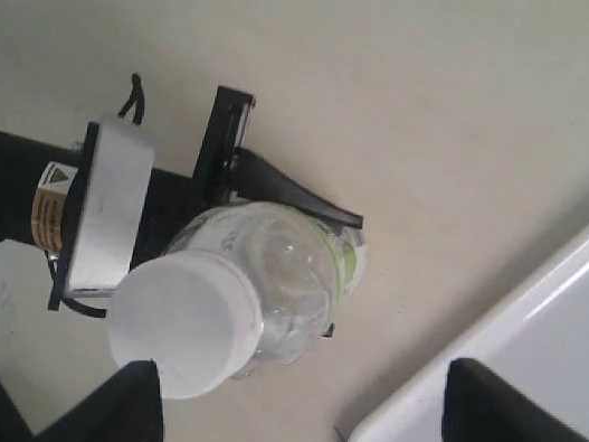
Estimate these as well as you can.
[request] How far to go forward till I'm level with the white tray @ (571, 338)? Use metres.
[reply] 0.164 meters.
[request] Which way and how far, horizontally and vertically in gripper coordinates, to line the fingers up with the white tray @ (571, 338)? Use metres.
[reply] It's 0.150 meters to the right and 0.079 meters down in the gripper's frame.
